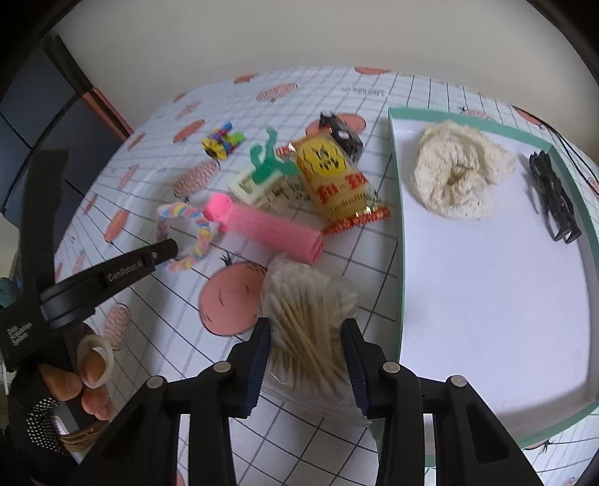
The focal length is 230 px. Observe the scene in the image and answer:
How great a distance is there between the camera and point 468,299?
128 millimetres

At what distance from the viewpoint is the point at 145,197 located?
0.28m

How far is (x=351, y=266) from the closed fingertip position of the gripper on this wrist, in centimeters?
5.8

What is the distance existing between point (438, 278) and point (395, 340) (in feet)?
0.17

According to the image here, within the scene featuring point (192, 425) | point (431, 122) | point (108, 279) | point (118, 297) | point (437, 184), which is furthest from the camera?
point (118, 297)

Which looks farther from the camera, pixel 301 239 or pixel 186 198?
pixel 186 198

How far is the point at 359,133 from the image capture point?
0.708ft

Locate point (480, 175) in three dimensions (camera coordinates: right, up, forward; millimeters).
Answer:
(140, 70, 132)

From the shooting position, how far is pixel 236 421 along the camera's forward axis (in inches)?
5.33

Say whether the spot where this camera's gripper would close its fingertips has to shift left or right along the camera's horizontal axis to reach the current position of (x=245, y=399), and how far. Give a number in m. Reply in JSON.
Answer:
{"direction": "left", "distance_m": 0.020}

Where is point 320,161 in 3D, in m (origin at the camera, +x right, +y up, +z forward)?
(0.013, 0.079, 0.166)

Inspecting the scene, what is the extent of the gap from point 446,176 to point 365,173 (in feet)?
0.24

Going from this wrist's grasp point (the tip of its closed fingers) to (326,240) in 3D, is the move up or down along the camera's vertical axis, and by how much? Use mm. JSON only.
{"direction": "up", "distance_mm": 54}

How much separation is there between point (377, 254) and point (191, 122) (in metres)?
0.43

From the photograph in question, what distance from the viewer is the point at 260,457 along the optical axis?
120 mm

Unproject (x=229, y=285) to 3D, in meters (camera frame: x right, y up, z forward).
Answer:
(-0.060, -0.018, 0.181)

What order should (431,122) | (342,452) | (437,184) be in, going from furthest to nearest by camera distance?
(431,122) > (437,184) > (342,452)

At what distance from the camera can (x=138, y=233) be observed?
0.25 meters

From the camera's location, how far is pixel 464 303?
127 mm

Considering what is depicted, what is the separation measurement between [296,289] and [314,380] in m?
0.05

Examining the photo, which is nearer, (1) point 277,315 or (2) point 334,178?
(1) point 277,315

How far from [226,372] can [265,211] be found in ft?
0.48

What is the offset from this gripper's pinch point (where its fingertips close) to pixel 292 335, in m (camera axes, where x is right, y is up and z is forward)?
(-0.007, 0.000, -0.015)

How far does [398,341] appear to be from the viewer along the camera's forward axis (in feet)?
0.39

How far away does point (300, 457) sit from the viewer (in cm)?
11.5

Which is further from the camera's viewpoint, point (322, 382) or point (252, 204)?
point (252, 204)

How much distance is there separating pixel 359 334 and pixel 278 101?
1.149ft
